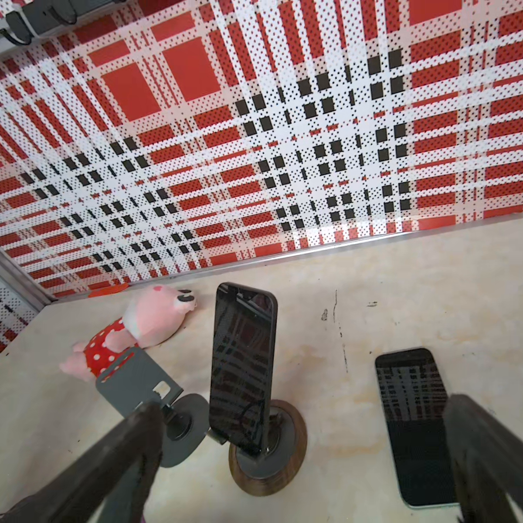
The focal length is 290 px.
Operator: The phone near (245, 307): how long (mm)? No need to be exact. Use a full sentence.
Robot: Measured along its longest side, the phone near (245, 307) is about 149 mm.
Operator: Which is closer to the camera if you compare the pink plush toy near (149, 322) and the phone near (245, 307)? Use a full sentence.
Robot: Between the pink plush toy near (149, 322) and the phone near (245, 307), the one that comes first in depth is the phone.
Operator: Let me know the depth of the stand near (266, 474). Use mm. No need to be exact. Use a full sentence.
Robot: Measured from the camera, the stand near (266, 474) is 310 mm away.
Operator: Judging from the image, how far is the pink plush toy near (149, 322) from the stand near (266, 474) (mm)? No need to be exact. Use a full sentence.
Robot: The Euclidean distance from the pink plush toy near (149, 322) to the stand near (266, 474) measures 285 mm.
